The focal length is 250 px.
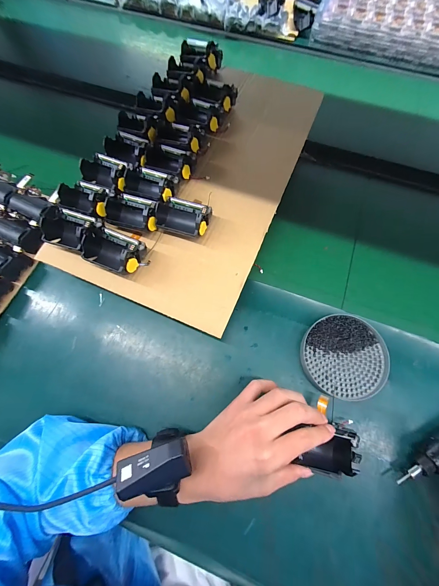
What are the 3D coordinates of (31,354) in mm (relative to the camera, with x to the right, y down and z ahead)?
(-285, 92, 385)

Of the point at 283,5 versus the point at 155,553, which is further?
the point at 283,5

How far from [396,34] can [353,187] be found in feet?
1.38

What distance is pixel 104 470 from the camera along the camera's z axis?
0.882ft

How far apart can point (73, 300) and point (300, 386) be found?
0.37m

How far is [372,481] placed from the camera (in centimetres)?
32.1

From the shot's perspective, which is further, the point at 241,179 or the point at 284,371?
the point at 241,179

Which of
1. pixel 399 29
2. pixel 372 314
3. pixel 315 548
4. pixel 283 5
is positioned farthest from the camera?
pixel 283 5

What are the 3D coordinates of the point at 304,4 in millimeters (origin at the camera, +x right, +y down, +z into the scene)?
(222, -750, 663)

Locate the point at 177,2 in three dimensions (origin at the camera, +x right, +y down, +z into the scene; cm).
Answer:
(-10.4, -72.0, 63.3)

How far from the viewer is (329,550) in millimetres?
296

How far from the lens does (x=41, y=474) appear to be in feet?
0.86

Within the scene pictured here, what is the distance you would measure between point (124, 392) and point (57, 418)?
0.08 metres

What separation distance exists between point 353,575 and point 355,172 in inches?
23.79

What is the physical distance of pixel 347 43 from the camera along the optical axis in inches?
24.10

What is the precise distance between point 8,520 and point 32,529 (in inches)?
1.06

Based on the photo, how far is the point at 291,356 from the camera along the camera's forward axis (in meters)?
0.37

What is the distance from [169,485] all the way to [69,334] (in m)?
0.26

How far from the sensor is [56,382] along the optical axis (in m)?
0.37

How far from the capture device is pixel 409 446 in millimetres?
333

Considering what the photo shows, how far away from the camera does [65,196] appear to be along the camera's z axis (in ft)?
1.24

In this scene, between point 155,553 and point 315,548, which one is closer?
point 315,548

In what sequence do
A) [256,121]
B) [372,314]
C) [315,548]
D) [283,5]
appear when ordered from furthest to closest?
[283,5], [256,121], [372,314], [315,548]
